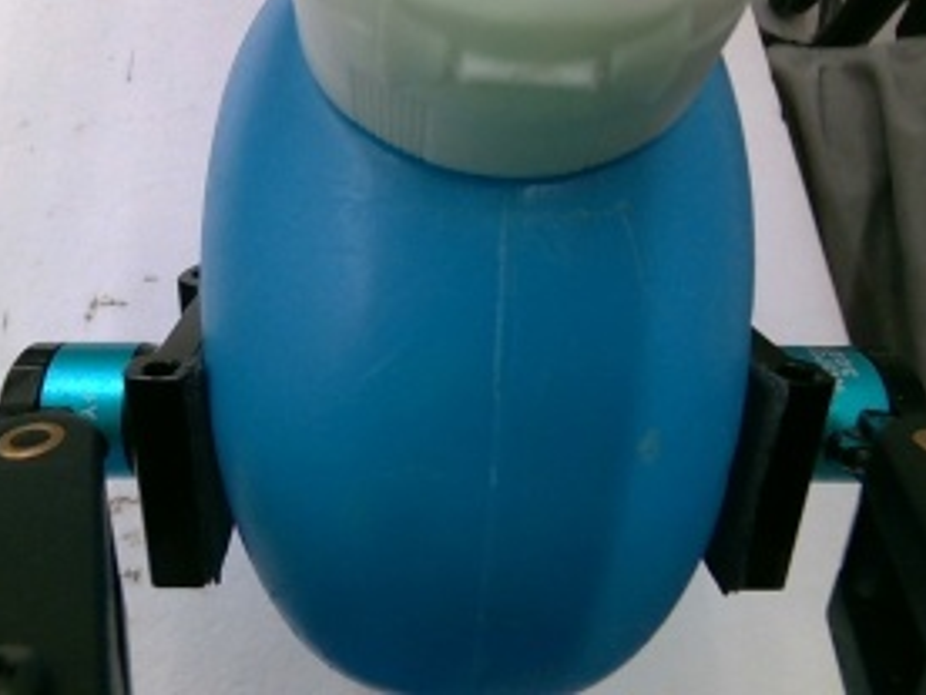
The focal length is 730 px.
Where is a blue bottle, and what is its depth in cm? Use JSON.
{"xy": [474, 330], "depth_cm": 6.9}
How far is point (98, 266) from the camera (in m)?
0.254
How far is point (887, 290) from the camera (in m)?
0.272
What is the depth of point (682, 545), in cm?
7.9
